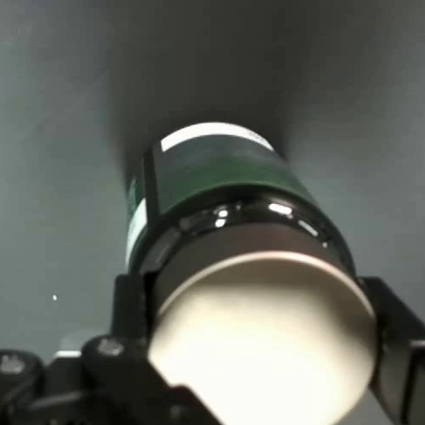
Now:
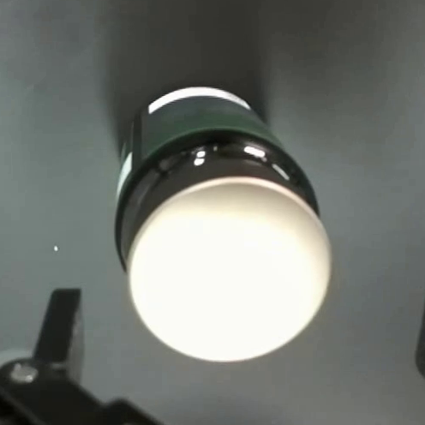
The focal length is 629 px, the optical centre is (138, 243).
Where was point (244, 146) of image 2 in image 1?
[270, 204]
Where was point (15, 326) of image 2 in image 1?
hidden
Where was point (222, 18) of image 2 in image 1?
[234, 53]
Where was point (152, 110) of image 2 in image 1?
[165, 148]
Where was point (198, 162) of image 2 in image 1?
[220, 223]
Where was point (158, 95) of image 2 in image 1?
[170, 129]
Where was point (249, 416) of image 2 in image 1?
out of view
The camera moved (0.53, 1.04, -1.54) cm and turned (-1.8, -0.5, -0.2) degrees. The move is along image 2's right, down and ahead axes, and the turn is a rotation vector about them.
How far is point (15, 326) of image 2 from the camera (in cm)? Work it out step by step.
Same point in image 1: hidden, so can't triangulate
Depth ≈ 30.9 cm
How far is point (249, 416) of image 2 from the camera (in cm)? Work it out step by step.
Same point in image 1: out of view, so can't triangulate
Depth ≈ 33.3 cm
